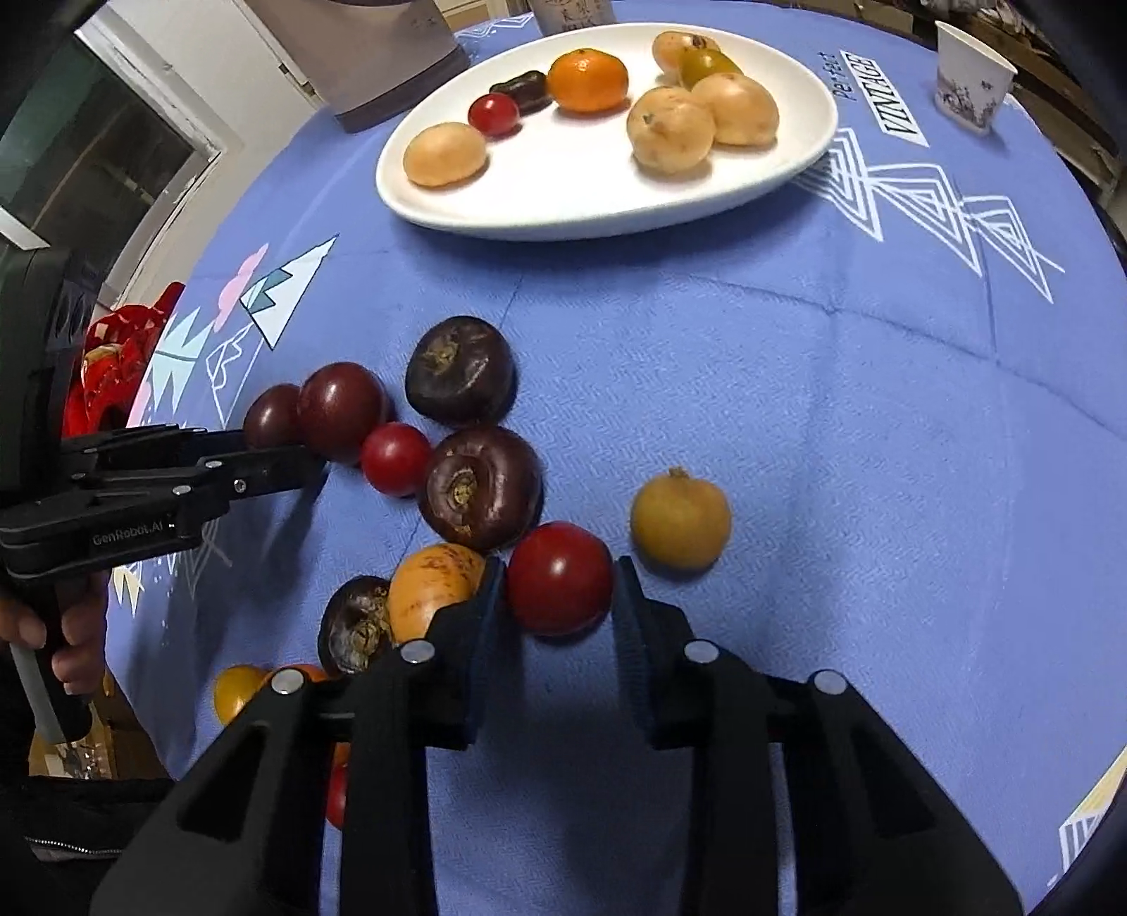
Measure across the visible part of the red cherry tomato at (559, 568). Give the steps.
Actual size: about 3.3 cm
Edge pixels: (559, 521), (559, 638)
Size in the image = 638 - 521 = 117 px
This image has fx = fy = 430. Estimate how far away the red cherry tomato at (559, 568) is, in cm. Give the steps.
Distance = focal length * actual size / size in the image = 430 * 3.3 / 117 = 12.1 cm
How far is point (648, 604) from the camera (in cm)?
9.5
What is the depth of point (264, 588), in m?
0.171
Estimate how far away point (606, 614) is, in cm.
12.7
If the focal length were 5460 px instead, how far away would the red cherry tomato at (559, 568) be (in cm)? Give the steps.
Distance = focal length * actual size / size in the image = 5460 * 3.3 / 117 = 154.0 cm
